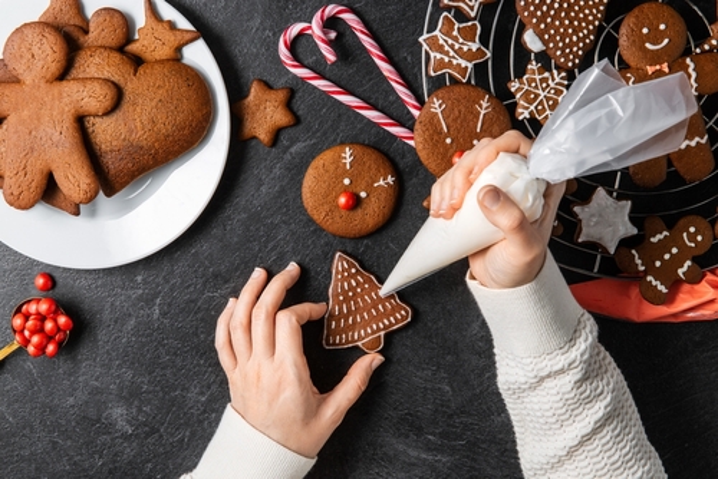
(1) From this photo, how wide is the heart shaped gingerbread cookie at column 142, row 115?
Solution: 129 millimeters.
(2) how wide would u say the gingerbread tree cookie at column 359, row 309 is
Solution: 71 millimeters.
(3) What's the biggest dimension of the candy cane at column 330, row 58?
Solution: 144 millimeters.
(4) the depth at the gingerbread tree cookie at column 359, row 309?
Solution: 929 millimeters.
(5) Determine the distance from the candy cane at column 330, row 58 to the heart shaped gingerbread cookie at column 142, row 115.
Solution: 176 millimeters.
(6) Next: overall length of the round gingerbread cookie at column 457, row 124.
Solution: 85 millimeters.
